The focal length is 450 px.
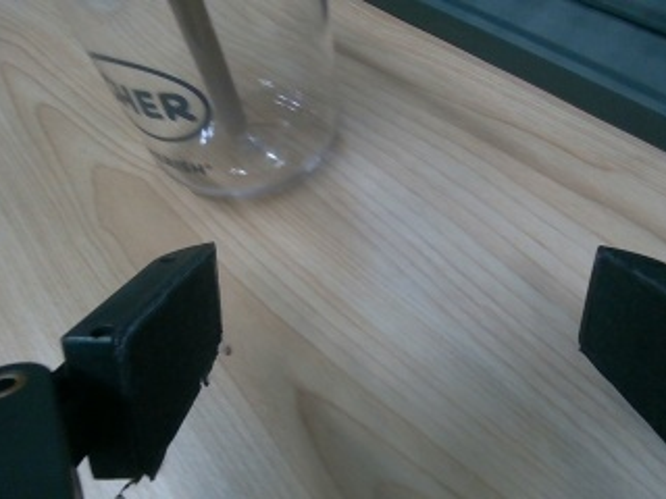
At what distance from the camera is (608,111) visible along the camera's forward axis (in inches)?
6.51

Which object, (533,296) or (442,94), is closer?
(533,296)

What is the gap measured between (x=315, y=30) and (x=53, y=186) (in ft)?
0.406

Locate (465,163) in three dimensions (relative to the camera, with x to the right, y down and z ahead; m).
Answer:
(0.049, -0.032, 0.165)

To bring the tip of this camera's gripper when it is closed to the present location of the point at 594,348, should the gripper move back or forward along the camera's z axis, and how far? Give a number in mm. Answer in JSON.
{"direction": "back", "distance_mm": 25}

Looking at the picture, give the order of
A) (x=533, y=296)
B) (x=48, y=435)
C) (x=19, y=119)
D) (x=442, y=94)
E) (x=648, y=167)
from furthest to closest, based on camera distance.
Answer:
1. (x=19, y=119)
2. (x=442, y=94)
3. (x=648, y=167)
4. (x=533, y=296)
5. (x=48, y=435)

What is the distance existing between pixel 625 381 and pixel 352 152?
122 mm

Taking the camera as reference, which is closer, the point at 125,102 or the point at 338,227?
the point at 125,102

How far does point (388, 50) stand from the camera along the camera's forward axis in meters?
0.210

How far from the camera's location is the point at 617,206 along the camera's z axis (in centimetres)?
14.7

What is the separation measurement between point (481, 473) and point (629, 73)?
0.149m

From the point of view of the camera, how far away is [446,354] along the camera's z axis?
0.126 m

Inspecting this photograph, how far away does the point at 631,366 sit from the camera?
0.253 ft

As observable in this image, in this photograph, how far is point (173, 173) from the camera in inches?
6.07

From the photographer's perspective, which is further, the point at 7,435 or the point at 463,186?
the point at 463,186

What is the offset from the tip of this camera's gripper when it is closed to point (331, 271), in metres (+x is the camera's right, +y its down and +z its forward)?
(-0.014, -0.001, 0.034)

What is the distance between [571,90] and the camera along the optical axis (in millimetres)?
173

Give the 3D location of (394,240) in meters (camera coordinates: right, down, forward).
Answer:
(0.021, -0.003, 0.150)

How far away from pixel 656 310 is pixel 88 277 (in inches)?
6.30

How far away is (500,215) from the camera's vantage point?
150 mm

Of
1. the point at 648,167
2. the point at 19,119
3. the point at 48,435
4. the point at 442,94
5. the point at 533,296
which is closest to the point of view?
the point at 48,435

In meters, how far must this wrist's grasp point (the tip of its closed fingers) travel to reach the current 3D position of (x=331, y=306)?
0.032

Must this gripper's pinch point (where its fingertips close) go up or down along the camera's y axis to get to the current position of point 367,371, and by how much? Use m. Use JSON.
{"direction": "down", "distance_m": 0.026}

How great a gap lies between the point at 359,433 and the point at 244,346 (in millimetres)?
42

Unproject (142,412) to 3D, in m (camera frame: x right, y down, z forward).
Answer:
(-0.028, 0.024, 0.067)

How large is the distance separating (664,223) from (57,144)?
0.236 metres

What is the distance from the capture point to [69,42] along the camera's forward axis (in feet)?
0.804
